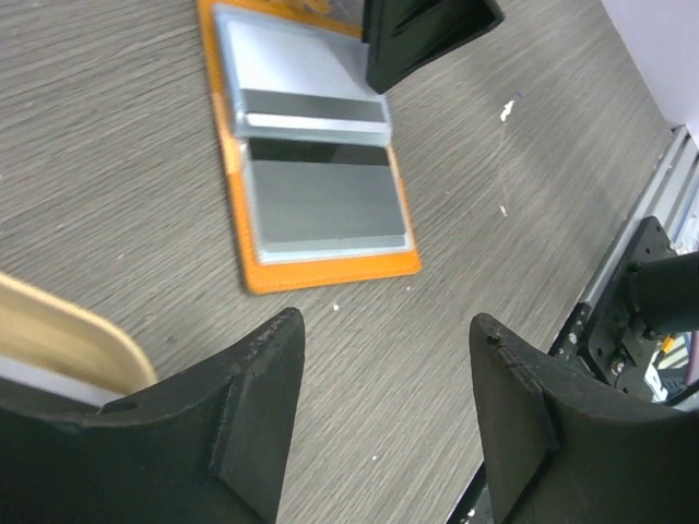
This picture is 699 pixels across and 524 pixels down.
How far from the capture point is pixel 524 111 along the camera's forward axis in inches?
14.89

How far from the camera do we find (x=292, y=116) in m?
0.241

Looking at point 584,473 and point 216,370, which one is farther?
point 216,370

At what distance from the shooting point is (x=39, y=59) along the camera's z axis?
7.97 inches

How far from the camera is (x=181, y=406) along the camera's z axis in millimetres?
74

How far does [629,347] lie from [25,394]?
0.383 metres

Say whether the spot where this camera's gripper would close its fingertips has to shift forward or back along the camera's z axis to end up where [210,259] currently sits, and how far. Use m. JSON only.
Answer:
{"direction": "forward", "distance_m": 0.069}

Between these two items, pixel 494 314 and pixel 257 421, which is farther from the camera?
pixel 494 314

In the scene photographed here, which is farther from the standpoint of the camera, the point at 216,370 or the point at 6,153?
the point at 6,153

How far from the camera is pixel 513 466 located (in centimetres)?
9.2

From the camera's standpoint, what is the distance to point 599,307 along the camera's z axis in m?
0.359

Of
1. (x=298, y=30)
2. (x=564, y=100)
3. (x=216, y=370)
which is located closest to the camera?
(x=216, y=370)

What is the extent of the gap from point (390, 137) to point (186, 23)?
119mm

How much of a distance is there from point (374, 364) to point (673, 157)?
0.488 m

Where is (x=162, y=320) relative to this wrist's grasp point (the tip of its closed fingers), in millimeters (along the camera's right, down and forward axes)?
(-88, 5, 53)

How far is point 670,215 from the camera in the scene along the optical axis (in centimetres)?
47.4

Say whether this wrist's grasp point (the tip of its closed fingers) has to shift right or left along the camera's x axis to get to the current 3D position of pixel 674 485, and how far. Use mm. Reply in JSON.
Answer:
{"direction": "right", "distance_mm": 21}

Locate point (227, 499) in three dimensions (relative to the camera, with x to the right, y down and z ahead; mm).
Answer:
(-21, 41, 82)

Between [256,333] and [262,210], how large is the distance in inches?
4.49

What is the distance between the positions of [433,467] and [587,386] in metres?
0.193

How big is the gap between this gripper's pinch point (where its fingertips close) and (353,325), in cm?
9.9

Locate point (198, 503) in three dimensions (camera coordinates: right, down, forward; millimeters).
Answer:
(-22, 35, 71)

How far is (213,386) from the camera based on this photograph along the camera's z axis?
3.39 inches

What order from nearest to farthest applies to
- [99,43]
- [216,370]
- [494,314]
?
[216,370] < [99,43] < [494,314]

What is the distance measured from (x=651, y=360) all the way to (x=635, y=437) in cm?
40.2

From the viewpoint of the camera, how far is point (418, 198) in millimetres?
294

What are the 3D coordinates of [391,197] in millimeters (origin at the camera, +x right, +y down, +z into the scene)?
(24, -37, 268)
